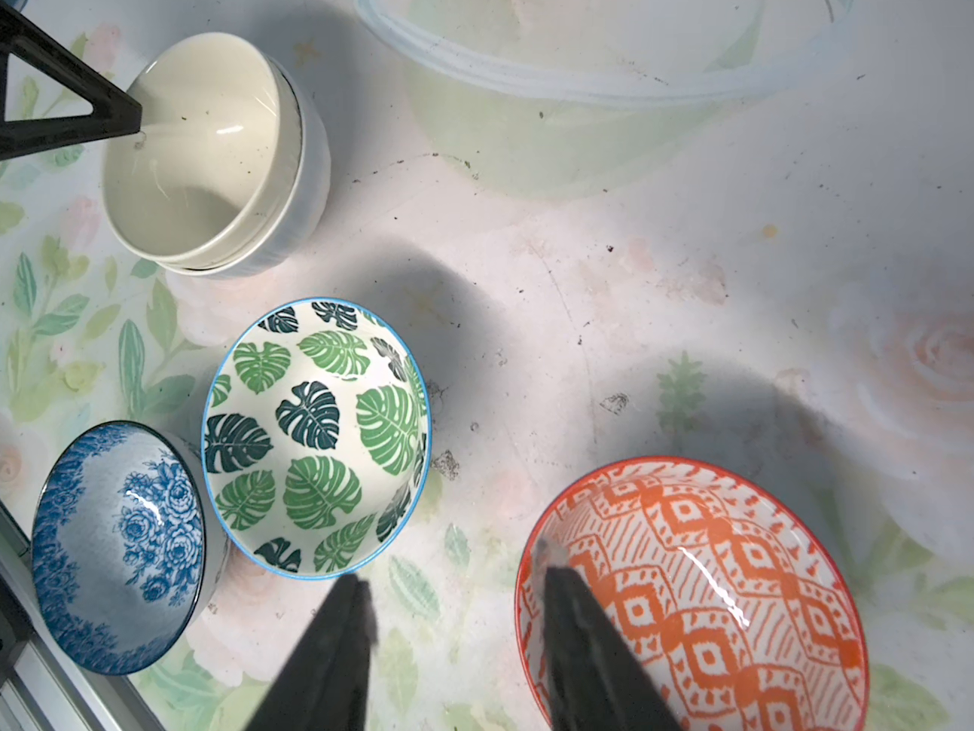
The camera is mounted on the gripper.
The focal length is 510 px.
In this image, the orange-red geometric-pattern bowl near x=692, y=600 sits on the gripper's right.
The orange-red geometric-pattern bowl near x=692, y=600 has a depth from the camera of 22.5 centimeters.
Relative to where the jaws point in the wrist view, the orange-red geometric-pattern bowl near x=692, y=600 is 12.4 centimeters down.
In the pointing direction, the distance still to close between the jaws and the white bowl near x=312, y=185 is 19.7 centimeters.
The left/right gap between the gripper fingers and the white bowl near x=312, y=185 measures 6.9 centimeters to the left.
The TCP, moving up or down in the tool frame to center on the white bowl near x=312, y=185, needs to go 2.0 centimeters up.
